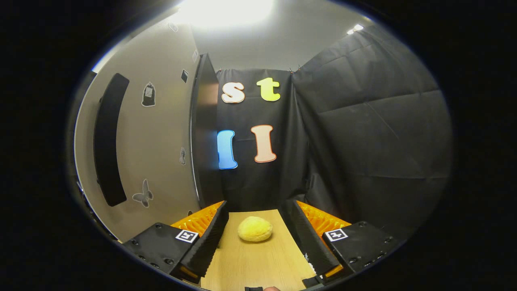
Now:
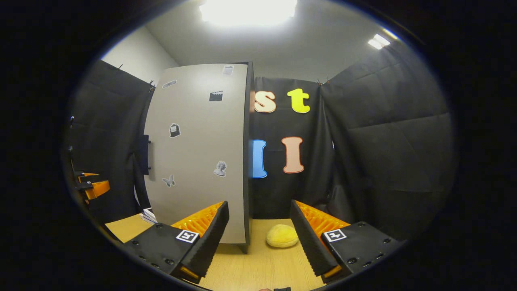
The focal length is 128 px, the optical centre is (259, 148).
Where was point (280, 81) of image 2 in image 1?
[250, 72]
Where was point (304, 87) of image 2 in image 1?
[275, 76]
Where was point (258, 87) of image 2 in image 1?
[227, 78]
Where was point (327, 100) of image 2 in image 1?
[298, 87]
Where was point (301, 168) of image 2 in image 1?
[273, 156]
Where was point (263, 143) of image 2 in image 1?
[232, 133]
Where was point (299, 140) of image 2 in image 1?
[270, 128]
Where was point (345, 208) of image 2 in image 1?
[326, 198]
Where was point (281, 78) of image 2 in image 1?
[251, 68]
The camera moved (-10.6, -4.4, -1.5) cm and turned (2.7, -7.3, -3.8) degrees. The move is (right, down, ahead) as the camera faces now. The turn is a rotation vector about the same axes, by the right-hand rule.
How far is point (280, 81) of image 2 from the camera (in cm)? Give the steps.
Match in image 1: (250, 72)
Lens distortion: too large to triangulate
Estimated depth ≈ 107.2 cm
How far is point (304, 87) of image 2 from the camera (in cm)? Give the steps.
Match in image 1: (275, 76)
Lens distortion: too large to triangulate
Estimated depth ≈ 105.7 cm
